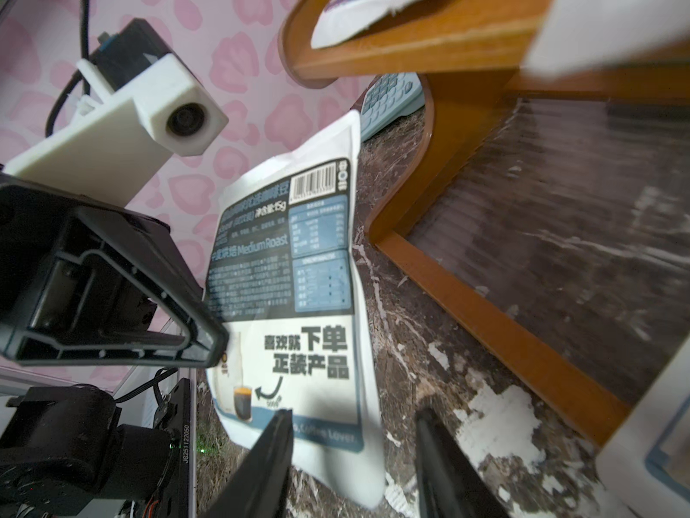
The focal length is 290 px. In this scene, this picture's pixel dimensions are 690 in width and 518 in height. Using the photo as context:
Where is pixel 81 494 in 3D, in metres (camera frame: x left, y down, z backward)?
(0.236, 0.197, -0.264)

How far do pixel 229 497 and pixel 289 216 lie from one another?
0.087m

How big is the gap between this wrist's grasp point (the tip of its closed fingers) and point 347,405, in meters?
0.006

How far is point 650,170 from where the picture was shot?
16.7 centimetres

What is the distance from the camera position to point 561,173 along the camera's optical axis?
0.203 meters

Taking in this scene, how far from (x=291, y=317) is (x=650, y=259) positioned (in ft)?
0.609

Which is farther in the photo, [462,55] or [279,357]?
[279,357]

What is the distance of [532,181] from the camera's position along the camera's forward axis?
0.702 feet

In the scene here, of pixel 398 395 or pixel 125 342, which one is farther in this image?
pixel 398 395

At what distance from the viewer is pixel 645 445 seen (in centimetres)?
10.4

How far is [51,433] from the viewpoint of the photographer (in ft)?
0.839

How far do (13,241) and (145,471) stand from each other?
30.7 cm

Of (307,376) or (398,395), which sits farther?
(398,395)

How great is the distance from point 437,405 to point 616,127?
211mm

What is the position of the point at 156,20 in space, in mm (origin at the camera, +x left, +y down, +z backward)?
(267, -315, -417)

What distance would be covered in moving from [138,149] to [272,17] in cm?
45.0

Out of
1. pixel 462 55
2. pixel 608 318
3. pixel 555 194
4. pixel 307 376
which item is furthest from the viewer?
pixel 555 194

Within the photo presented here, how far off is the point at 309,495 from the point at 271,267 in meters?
0.183

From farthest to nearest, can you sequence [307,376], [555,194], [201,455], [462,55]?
[201,455], [555,194], [307,376], [462,55]

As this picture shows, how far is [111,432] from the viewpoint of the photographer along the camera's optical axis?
304 mm

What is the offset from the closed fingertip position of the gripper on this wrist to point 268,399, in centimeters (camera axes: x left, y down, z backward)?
(3.2, 0.0, -1.8)

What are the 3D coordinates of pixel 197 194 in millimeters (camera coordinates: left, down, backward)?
(266, -109, -531)

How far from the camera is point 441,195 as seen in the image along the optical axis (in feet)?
0.869

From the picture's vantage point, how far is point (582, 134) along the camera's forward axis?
0.205 meters

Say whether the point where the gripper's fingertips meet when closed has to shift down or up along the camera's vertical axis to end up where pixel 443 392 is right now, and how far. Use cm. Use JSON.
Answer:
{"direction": "down", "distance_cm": 2.9}

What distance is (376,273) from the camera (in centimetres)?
27.8

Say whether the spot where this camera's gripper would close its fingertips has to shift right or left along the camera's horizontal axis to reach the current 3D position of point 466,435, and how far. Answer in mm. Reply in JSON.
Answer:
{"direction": "right", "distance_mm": 68}
